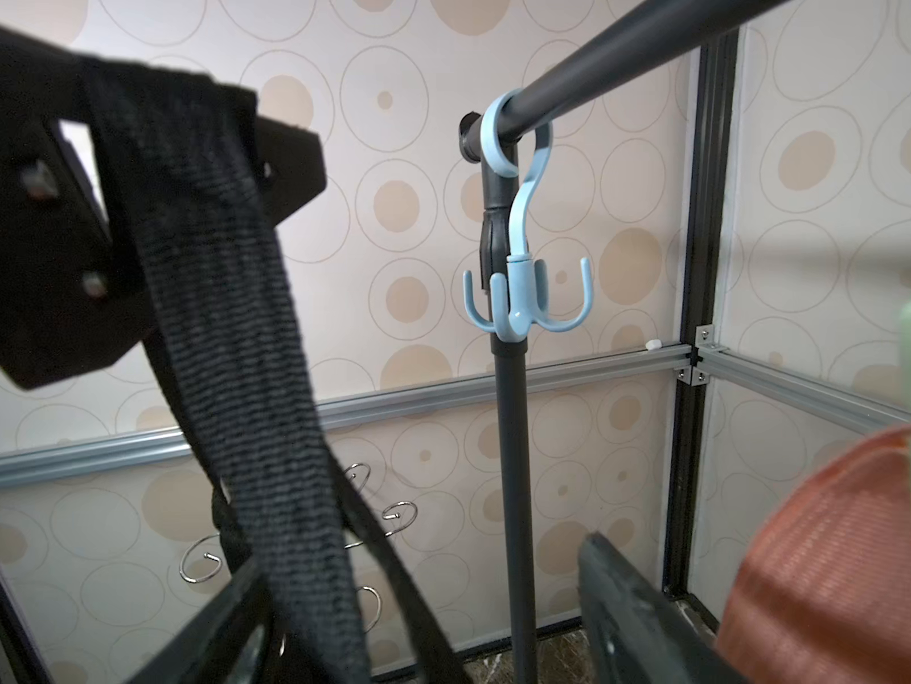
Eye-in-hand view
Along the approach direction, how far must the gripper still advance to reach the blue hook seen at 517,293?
164 millimeters
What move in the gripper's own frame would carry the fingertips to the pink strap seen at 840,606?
Right by 95 millimeters, down by 5 millimeters, back by 8 millimeters
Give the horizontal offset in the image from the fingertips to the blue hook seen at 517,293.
Right by 50 millimeters
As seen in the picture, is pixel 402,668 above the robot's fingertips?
No
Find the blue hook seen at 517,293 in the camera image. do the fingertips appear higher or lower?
Lower
